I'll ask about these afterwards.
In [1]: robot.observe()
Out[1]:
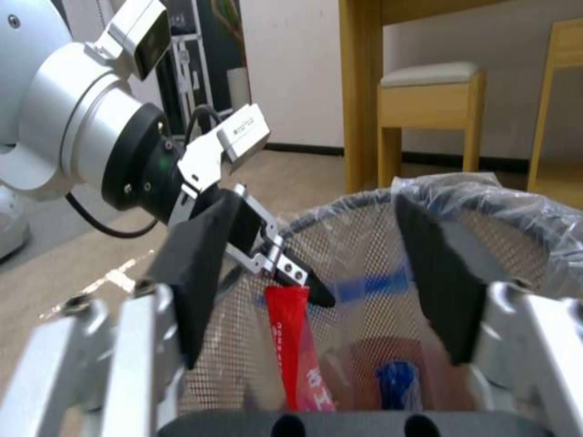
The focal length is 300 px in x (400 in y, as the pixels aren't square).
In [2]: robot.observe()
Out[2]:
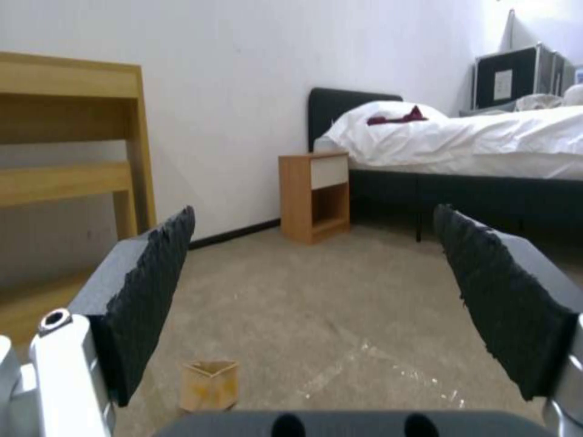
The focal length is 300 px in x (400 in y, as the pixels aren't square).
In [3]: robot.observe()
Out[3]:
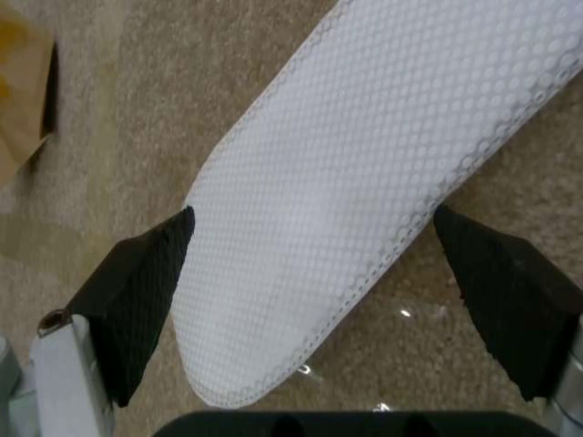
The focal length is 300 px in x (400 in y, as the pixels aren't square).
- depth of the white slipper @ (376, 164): 135mm
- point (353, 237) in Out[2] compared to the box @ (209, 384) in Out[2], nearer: The box @ (209, 384) in Out[2]
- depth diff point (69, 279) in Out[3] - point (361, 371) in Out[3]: 146mm
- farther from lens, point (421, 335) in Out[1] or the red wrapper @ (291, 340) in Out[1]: Point (421, 335) in Out[1]
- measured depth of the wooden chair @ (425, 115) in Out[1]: 1111mm
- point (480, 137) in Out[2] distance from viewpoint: 1538mm
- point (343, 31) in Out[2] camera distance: 2688mm
